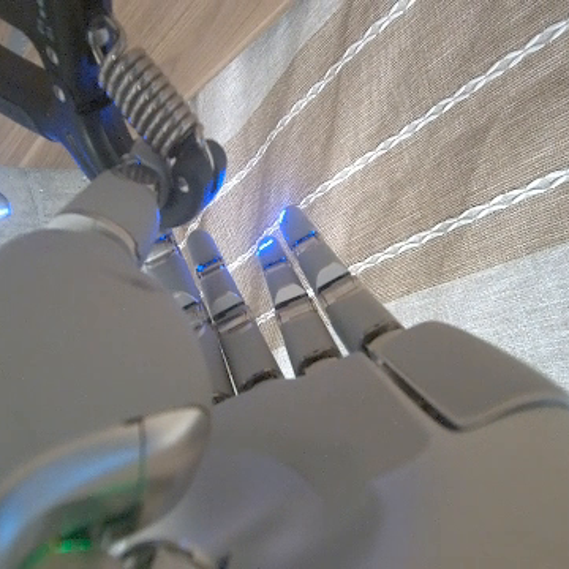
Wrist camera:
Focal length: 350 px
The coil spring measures 0.6 inches across.
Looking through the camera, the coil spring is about 3.8 inches away.
